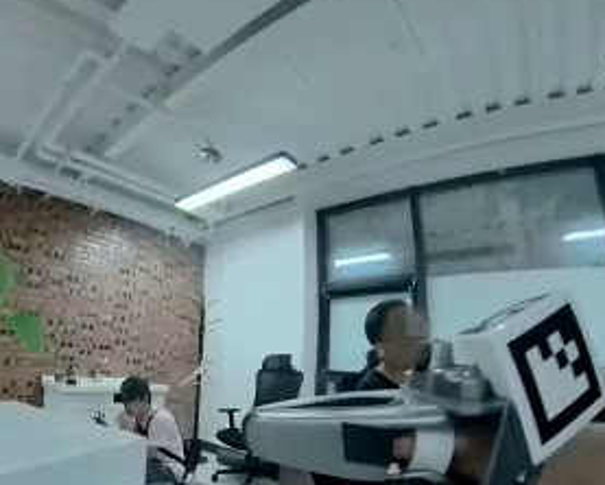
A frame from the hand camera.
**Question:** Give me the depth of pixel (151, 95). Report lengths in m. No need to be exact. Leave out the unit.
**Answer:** 2.2

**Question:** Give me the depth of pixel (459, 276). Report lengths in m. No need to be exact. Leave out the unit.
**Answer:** 2.9

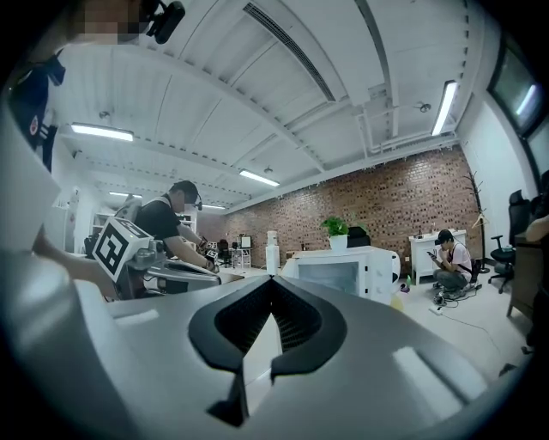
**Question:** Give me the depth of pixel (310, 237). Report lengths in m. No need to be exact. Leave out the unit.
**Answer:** 3.4

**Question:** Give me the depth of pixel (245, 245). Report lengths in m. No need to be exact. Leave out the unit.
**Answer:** 4.8

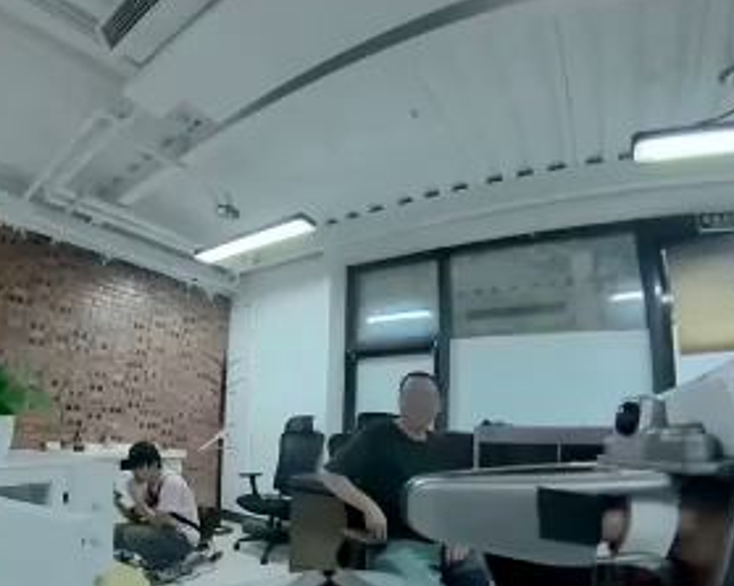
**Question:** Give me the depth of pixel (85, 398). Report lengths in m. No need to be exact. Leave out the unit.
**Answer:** 2.7

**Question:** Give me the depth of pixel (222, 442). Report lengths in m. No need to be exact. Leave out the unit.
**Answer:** 3.8

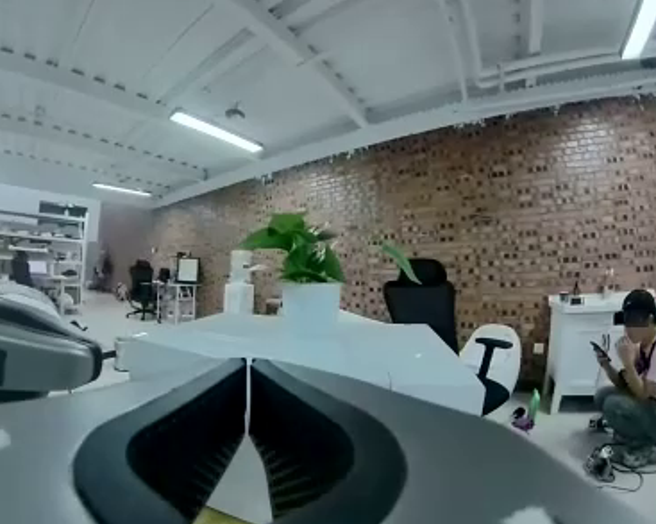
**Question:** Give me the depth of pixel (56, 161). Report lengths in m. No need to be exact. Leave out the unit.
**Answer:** 3.1

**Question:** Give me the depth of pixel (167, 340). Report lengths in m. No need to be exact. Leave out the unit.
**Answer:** 0.3

